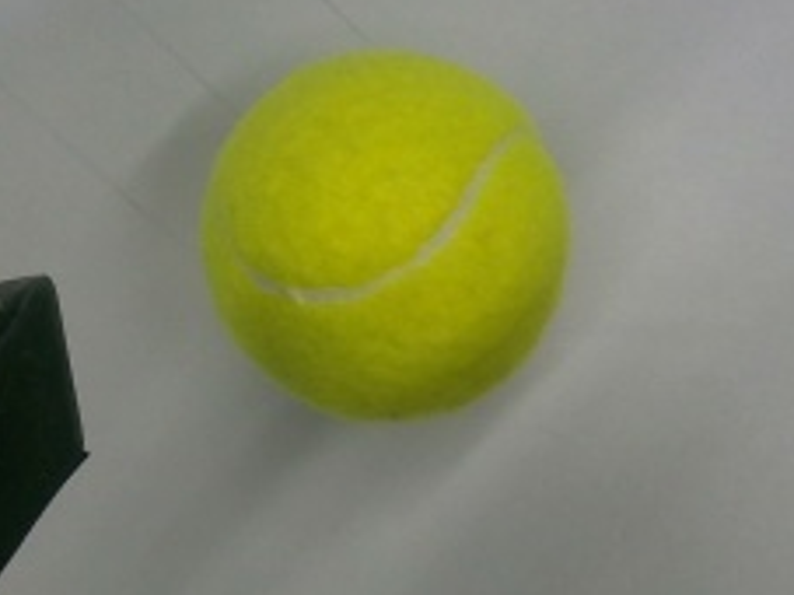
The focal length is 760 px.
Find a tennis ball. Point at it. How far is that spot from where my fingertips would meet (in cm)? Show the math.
Where the fingertips would meet: at (450, 317), depth ≈ 10.8 cm
Tennis ball: at (383, 218), depth ≈ 11.1 cm
Forward = object depth - fingertip depth = 11.1 - 10.8 = 0.3 cm
Right of the fingertips ≈ -1.0 cm
Down from the fingertips ≈ -1.5 cm
Straight-line distance = √(forward² + right² + down²) = √(0.3² + (-1.0)² + (-1.5)²) = 1.8 cm
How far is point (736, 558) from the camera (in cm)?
19.6
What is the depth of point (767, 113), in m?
0.178
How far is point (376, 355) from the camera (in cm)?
11.9
